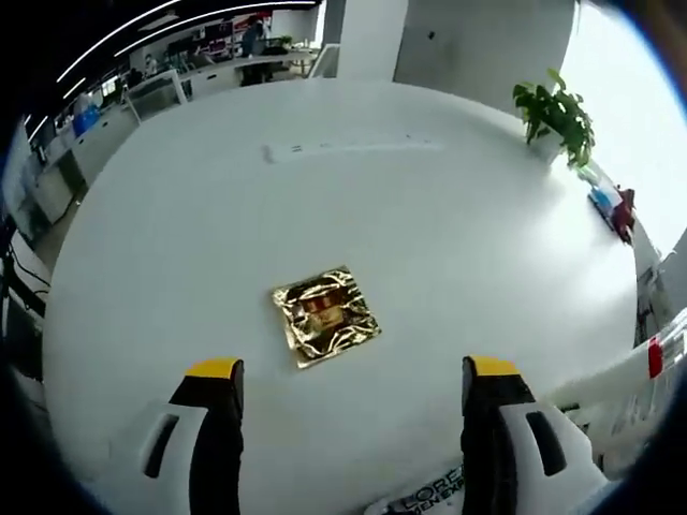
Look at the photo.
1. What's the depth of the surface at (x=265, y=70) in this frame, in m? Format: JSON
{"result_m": 2.132}
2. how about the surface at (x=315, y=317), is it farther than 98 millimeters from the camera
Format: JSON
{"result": true}
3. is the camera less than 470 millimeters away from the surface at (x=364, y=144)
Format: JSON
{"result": true}
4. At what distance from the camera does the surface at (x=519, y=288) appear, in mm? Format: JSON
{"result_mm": 191}
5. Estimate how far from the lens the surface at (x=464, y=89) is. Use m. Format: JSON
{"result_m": 1.853}
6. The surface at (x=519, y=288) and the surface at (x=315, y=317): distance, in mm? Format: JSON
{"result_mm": 209}
